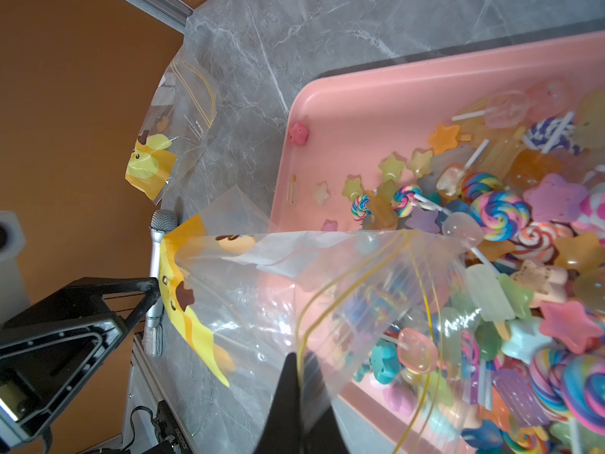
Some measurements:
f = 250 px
Quick one: the surface at 369,209 or the surface at 276,187, which is farther out from the camera?
surface at 276,187
which one is more distant the surface at 304,372 or the surface at 88,215
surface at 88,215
Tell me: the surface at 351,394 or the surface at 301,64, which is nearer the camera?
surface at 351,394
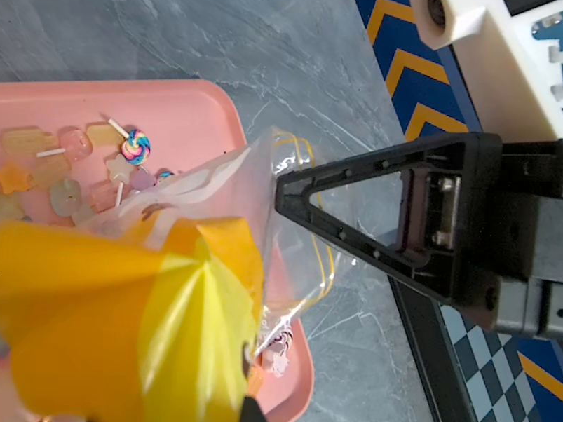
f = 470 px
Quick one: the surface at 452,30 or the surface at 83,125, which is farther out from the camera?
surface at 83,125
which one is more distant the surface at 332,328 or the surface at 343,33
surface at 343,33
Tell me: the surface at 154,303 or the surface at 421,219, which is nearer the camera?
surface at 154,303
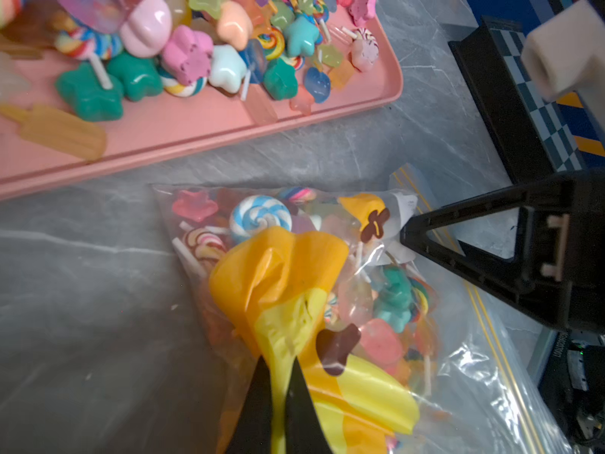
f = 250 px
Quick one: the surface at 494,57 or the surface at 342,133, which is farther out from the camera?
surface at 494,57
which one is more distant the surface at 3,386 or the surface at 346,198
surface at 346,198
Tell me: the surface at 365,103 or the surface at 214,54, which is nearer the camera?
surface at 214,54
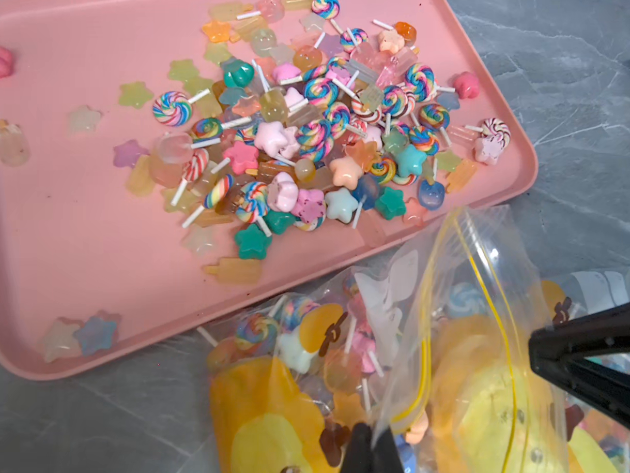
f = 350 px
Quick one: the surface at 197,456 or the surface at 479,135, which is farther out from the camera?
surface at 479,135
which one is more distant the surface at 316,348 or the surface at 259,92
surface at 259,92
Tell me: the surface at 60,344 or the surface at 187,132, which is nearer the camera?
surface at 60,344
